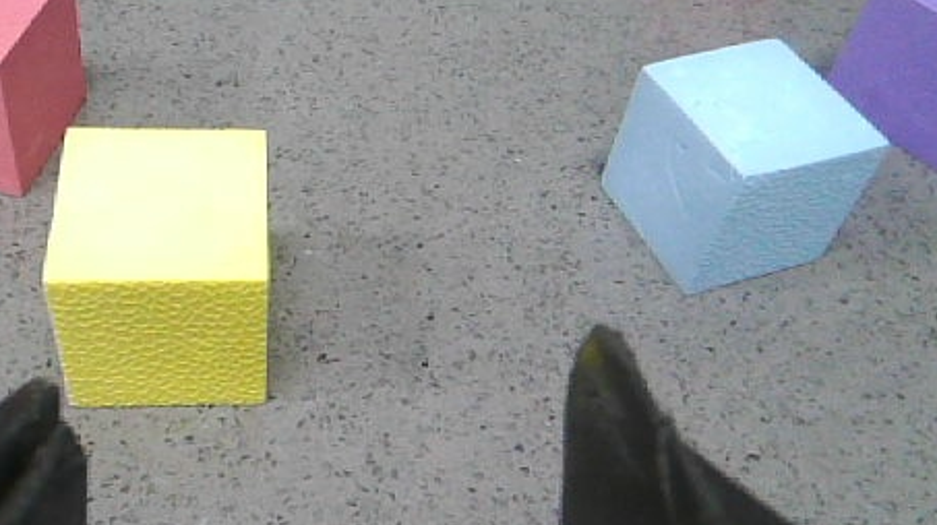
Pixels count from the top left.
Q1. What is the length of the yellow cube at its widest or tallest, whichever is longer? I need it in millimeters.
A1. About 83mm, I think.

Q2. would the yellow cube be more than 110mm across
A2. No.

